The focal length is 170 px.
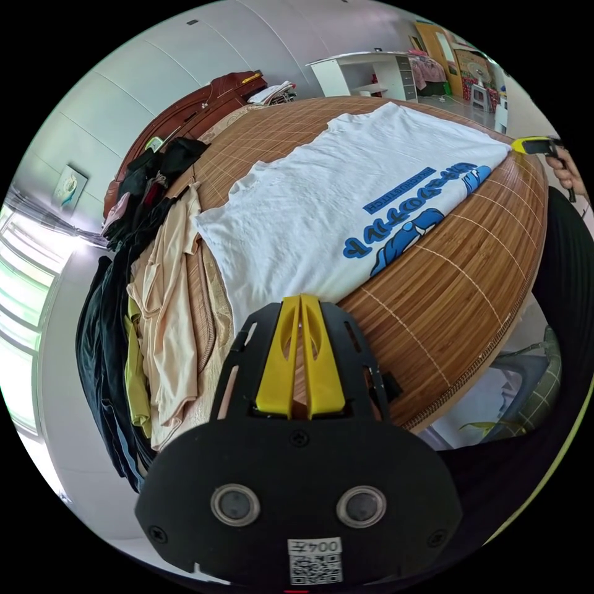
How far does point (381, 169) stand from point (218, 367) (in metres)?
0.541

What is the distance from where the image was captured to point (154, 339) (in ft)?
1.264

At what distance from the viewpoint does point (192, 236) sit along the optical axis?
520 mm

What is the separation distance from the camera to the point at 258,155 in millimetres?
584

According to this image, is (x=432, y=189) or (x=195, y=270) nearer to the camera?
(x=432, y=189)

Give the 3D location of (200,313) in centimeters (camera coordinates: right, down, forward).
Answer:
(-24.5, 2.4, 38.7)

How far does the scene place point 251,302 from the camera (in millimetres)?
303

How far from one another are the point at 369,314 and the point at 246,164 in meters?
0.792

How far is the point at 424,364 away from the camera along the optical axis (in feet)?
0.538

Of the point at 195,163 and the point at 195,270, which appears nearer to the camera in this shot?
the point at 195,270

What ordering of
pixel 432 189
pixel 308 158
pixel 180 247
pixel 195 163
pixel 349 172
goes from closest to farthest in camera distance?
pixel 432 189 < pixel 349 172 < pixel 308 158 < pixel 180 247 < pixel 195 163

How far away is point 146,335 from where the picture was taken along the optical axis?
0.443 m

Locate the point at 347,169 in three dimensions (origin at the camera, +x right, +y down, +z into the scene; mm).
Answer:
(110, -317, 334)

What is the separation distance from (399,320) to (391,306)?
20 millimetres

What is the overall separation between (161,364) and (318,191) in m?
0.570

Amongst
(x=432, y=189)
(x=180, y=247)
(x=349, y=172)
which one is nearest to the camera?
(x=432, y=189)

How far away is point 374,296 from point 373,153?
39.4 cm

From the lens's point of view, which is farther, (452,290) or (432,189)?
(432,189)

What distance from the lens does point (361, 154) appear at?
336mm

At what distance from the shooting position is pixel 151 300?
44.1 cm

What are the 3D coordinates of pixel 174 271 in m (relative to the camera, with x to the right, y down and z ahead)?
(-0.408, -0.102, 0.473)

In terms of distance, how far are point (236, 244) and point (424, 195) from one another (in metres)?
0.412

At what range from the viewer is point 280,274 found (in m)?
0.305
